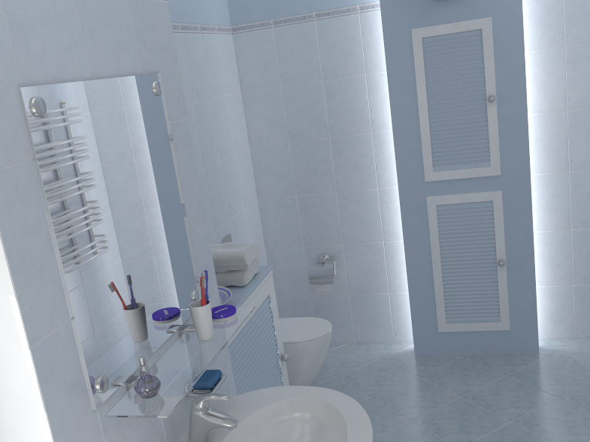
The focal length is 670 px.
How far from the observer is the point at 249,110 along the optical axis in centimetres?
406

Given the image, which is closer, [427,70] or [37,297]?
[37,297]

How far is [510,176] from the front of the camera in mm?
3597

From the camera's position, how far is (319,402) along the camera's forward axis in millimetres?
1909

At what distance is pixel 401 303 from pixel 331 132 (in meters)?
1.14

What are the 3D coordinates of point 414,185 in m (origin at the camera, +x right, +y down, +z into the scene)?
(0.66, -0.20, 3.73)

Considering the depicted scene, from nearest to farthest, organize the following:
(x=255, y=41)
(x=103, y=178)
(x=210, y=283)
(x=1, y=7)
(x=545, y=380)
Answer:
(x=1, y=7) < (x=103, y=178) < (x=210, y=283) < (x=545, y=380) < (x=255, y=41)

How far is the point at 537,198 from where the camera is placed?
12.4 feet

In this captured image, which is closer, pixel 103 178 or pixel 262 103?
pixel 103 178

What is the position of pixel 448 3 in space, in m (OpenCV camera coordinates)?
(0.78, -1.11, 3.46)

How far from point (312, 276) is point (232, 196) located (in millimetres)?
733

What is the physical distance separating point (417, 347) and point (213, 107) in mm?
1838

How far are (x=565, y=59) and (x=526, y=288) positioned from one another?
125 cm

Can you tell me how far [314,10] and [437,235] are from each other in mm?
1448

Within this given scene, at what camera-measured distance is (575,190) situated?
3.73 metres

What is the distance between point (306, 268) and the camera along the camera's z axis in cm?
423

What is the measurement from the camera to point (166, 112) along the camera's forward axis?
6.09ft

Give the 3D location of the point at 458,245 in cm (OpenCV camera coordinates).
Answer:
(92, 14, 376)

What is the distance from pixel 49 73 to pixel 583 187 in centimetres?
315

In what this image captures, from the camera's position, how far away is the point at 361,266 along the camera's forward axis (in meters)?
4.13

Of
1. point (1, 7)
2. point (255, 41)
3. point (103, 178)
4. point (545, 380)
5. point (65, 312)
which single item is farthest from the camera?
point (255, 41)

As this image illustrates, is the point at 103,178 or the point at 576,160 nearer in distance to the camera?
the point at 103,178

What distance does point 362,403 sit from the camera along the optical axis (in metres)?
3.52
